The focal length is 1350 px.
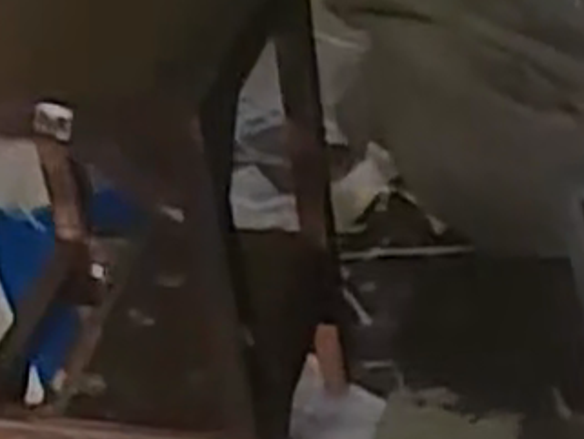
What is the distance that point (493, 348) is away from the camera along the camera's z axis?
149.1 centimetres

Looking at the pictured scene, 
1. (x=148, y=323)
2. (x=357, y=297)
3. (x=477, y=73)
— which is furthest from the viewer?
(x=357, y=297)

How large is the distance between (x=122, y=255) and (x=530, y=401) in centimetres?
45.0

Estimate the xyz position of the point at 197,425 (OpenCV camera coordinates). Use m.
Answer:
(-0.082, 0.181, 1.211)

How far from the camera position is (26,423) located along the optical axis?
126.1 centimetres

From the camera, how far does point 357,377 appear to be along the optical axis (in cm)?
149.6

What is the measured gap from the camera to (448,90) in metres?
1.489

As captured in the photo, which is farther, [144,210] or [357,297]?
[357,297]

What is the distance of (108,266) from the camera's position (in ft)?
4.705

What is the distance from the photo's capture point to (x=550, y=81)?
145.0 cm

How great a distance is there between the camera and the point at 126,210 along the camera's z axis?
136.9 cm

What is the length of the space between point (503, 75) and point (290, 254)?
301 millimetres

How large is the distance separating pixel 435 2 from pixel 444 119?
0.141 meters

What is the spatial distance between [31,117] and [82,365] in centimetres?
35.3

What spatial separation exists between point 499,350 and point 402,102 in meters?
0.317

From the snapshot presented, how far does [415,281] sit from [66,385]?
1.569ft

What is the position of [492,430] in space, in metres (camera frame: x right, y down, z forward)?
(0.211, 0.223, 1.418)

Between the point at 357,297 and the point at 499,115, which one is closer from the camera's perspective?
the point at 499,115

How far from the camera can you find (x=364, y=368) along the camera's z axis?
1.496 m

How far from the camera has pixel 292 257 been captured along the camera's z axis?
1.403 m

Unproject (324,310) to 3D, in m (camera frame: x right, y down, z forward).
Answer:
(0.034, 0.092, 1.382)

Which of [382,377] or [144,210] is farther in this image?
[382,377]

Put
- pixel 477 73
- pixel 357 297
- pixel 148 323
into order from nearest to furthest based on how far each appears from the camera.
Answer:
pixel 148 323 → pixel 477 73 → pixel 357 297
